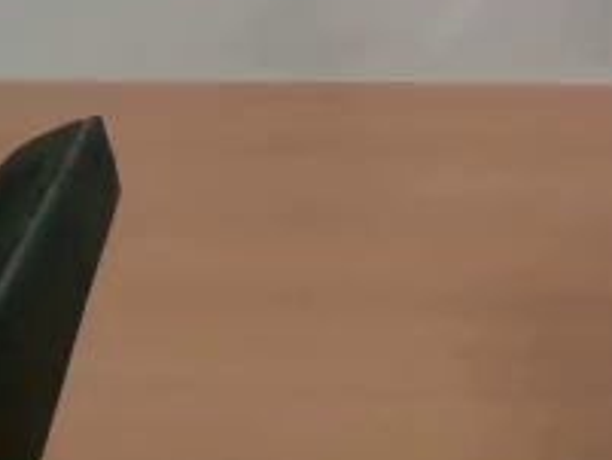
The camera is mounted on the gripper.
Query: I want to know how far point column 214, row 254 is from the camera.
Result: approximately 72.5 cm
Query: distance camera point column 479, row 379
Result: approximately 61.6 cm
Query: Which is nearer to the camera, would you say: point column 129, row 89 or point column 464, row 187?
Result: point column 464, row 187
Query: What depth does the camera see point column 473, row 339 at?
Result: approximately 64.8 cm
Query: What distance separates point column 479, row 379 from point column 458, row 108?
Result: approximately 35.8 cm
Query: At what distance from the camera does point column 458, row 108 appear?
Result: approximately 90.6 cm
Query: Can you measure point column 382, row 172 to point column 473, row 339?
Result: approximately 21.2 cm
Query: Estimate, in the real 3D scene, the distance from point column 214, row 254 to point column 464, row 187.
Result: approximately 21.2 cm
